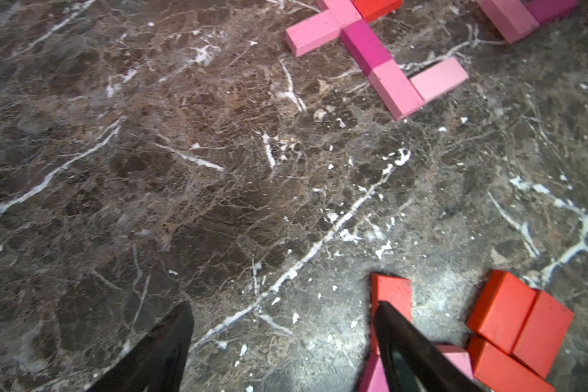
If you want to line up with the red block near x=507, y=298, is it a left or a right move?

right

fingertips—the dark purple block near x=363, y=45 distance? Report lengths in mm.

277mm

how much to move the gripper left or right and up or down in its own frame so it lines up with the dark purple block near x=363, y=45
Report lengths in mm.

95mm right, 109mm up

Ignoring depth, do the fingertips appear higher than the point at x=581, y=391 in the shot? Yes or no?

yes

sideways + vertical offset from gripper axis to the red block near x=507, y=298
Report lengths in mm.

200mm right, 84mm down

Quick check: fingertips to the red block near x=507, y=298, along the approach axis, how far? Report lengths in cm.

7.2cm

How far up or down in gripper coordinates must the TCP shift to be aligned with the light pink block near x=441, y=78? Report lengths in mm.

78mm up

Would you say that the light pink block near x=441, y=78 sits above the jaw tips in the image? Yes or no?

yes

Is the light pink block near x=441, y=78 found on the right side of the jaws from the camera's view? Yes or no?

yes

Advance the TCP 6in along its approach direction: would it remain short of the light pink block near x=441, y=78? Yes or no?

yes

